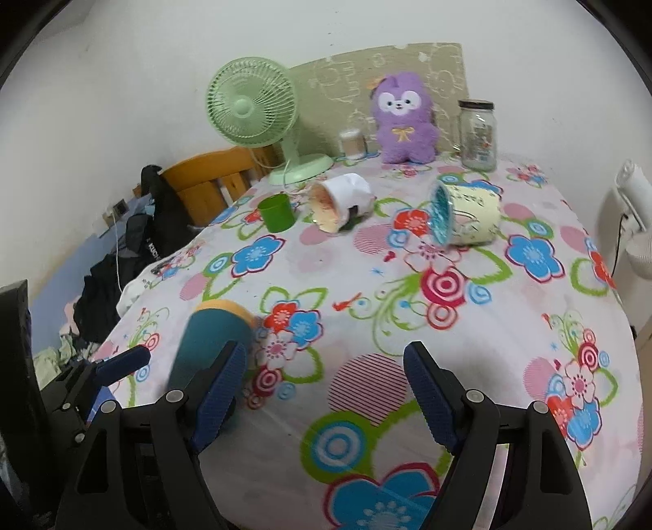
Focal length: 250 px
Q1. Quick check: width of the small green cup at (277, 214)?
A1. Around 1.9 in, I'd say.

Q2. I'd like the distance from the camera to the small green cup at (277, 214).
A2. It's roughly 14.5 in from the lens.

